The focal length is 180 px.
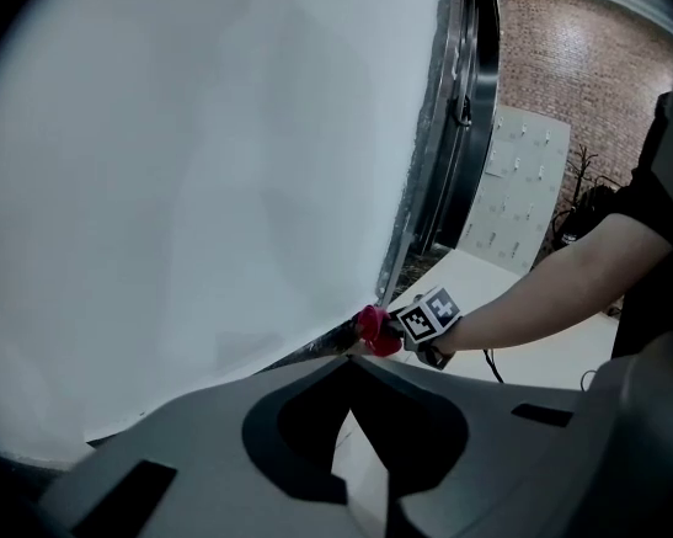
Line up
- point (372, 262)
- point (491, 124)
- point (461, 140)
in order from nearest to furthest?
point (372, 262)
point (461, 140)
point (491, 124)

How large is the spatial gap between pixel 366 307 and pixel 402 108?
0.414m

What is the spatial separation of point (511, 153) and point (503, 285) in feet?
3.931

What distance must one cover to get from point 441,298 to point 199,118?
1.257ft

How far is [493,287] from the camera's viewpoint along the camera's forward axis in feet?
2.868

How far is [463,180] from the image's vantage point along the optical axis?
1293mm

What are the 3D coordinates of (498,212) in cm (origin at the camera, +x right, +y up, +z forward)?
(139.8, 47.5, 122.3)

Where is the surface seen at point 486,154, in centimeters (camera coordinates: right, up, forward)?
(129.0, 98.5, 114.3)

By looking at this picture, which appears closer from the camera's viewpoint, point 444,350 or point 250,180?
point 250,180

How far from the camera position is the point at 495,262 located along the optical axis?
130.6 cm

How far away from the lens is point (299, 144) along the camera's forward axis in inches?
6.72

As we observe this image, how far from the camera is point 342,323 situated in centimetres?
39.7

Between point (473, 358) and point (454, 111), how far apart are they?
1172mm

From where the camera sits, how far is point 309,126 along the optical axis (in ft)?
0.544

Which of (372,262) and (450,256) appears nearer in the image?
(372,262)

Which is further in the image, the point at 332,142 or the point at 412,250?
the point at 412,250

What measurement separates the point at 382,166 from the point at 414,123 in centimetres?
13.4

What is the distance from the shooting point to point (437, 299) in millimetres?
288

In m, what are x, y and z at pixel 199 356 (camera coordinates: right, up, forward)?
(-0.170, -0.110, 0.197)

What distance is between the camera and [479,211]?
132.8cm

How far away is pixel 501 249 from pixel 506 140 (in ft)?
3.252

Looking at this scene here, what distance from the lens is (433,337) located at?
297mm

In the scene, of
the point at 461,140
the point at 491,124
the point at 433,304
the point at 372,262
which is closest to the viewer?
the point at 433,304
